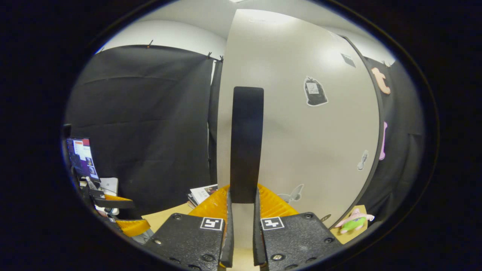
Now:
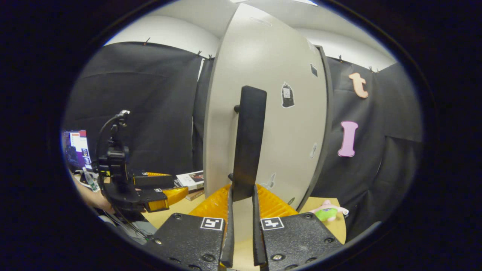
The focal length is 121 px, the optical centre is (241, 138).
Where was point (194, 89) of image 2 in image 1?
[208, 93]
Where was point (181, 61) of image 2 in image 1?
[191, 64]
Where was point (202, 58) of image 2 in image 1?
[213, 59]
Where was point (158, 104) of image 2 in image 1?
[170, 110]
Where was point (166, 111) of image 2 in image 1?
[178, 117]
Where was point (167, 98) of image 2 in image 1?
[178, 104]
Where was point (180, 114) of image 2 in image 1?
[193, 120]
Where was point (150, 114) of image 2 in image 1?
[162, 120]
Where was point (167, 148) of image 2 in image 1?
[181, 155]
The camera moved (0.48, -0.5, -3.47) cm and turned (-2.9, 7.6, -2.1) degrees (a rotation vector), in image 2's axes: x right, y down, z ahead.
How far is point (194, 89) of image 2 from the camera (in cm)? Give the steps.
Match in image 1: (208, 93)
Lens distortion: too large to triangulate
Depth by eye: about 82.0 cm
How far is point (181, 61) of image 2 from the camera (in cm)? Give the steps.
Match in image 1: (191, 64)
Lens distortion: too large to triangulate
Depth by eye: about 62.9 cm
